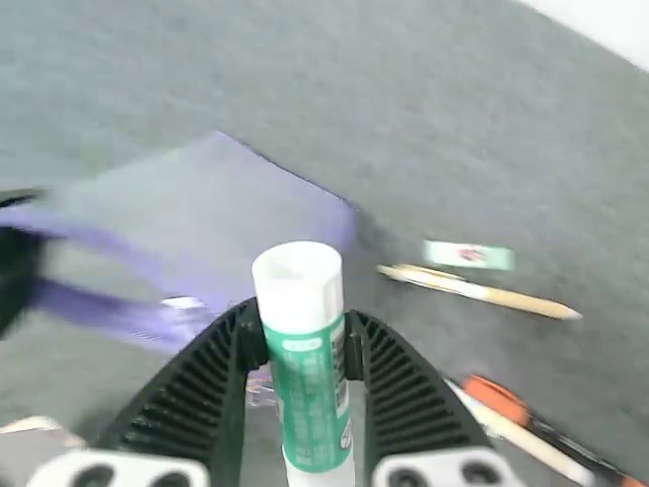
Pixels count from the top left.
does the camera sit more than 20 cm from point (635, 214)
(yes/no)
Yes

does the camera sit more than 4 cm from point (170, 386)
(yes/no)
Yes

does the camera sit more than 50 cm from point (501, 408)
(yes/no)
No

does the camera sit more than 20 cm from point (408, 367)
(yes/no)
No

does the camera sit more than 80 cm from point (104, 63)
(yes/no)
No

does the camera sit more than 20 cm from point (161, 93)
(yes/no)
Yes

